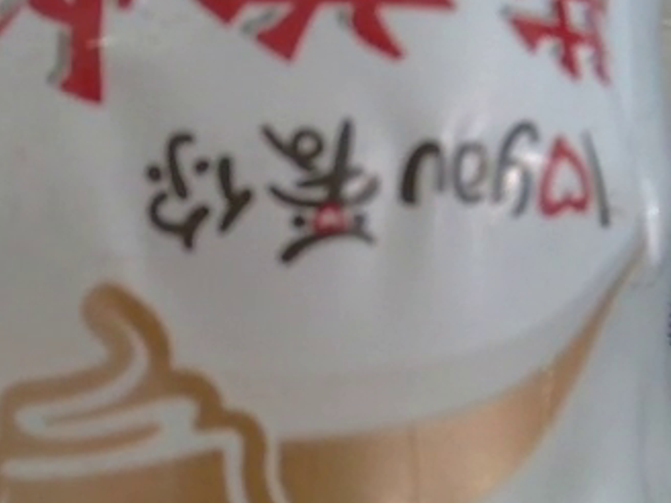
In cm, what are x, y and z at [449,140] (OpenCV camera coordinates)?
(0.8, -0.8, 6.2)

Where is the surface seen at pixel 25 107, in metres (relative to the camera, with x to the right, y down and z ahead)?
(-0.023, -0.011, 0.057)

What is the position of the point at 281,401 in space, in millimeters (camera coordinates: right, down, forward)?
(-4, 10, 56)

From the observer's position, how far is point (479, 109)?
6.4cm

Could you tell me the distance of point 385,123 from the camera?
0.060 metres

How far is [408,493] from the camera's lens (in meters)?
0.057

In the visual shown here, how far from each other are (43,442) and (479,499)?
3.2 cm

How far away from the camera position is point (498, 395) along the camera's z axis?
0.062 meters

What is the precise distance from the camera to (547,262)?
0.067 m

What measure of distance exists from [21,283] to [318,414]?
0.91 inches

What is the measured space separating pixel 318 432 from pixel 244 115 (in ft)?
0.076

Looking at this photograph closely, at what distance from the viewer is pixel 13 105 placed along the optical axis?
5.7cm

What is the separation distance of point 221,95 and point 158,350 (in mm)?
19

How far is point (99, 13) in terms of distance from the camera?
5.7 cm

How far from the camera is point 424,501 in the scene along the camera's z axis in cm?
5.8

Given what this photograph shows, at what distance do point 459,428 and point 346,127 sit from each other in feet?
0.077

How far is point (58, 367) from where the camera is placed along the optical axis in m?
0.055

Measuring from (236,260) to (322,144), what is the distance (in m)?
0.010
